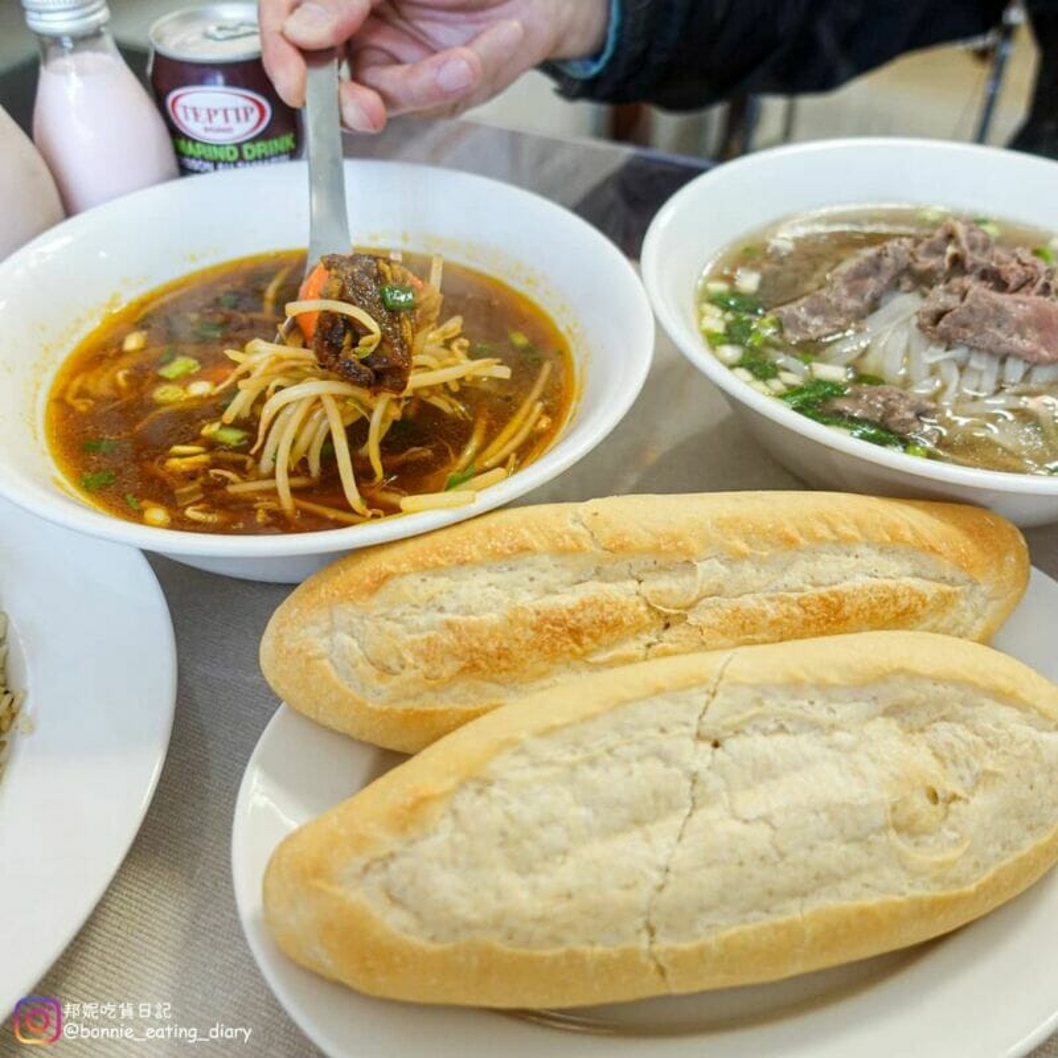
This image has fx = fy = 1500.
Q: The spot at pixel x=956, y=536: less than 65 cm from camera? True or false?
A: True.
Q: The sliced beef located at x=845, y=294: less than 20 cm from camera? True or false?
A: False.
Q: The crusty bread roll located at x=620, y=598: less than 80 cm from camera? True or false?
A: True.
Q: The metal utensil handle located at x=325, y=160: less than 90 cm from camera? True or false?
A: True.
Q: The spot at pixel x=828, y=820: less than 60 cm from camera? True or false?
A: True.
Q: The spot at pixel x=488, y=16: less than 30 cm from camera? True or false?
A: False.
